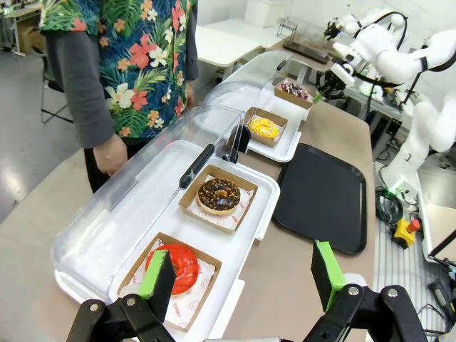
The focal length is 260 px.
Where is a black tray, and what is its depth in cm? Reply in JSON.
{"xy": [322, 201], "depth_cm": 65.4}
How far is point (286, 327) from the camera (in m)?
0.41
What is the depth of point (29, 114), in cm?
198.9
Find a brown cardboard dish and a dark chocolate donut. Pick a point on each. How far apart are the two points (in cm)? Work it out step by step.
Brown cardboard dish: at (189, 197), depth ~ 54.3 cm
Dark chocolate donut: at (219, 194), depth ~ 56.1 cm
Difference across the image ~ 6.4 cm
Depth difference = 56.1 - 54.3 = 1.8 cm
Total distance = sqrt(difference across the image**2 + depth difference**2) = sqrt(6.4**2 + 1.8**2) = 6.6 cm
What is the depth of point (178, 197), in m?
0.56
